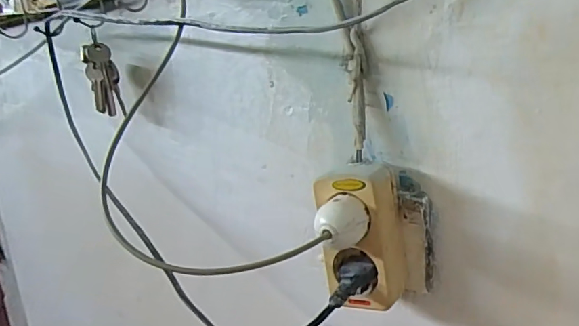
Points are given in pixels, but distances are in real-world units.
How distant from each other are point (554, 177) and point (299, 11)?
0.810 feet

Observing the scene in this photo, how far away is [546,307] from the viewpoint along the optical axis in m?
0.35

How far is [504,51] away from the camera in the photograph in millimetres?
324

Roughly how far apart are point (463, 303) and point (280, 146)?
21.3 cm

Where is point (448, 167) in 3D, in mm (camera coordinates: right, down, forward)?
(126, 4, 370)

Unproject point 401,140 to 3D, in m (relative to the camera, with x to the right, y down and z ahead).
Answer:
(0.093, -0.019, 0.389)

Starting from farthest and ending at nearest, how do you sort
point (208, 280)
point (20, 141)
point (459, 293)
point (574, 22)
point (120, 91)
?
point (20, 141), point (120, 91), point (208, 280), point (459, 293), point (574, 22)

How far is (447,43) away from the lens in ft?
1.14

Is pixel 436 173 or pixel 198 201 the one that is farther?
pixel 198 201

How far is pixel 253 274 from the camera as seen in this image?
51.4 centimetres

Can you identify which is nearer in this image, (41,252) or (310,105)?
(310,105)

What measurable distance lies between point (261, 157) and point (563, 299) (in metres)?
0.29

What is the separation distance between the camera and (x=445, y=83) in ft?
1.16

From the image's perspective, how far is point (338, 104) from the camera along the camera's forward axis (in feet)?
1.35

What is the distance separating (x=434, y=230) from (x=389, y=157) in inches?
2.78

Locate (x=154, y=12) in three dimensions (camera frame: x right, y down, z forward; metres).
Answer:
(-0.138, -0.156, 0.506)

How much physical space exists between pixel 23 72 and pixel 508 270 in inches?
26.10

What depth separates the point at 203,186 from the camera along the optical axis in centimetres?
54.3

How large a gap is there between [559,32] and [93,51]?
0.46 meters

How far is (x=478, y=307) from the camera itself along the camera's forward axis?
388 mm

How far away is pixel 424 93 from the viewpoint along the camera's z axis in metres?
0.37

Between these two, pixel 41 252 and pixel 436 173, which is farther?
pixel 41 252

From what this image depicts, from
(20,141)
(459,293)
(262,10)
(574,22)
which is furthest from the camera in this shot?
(20,141)
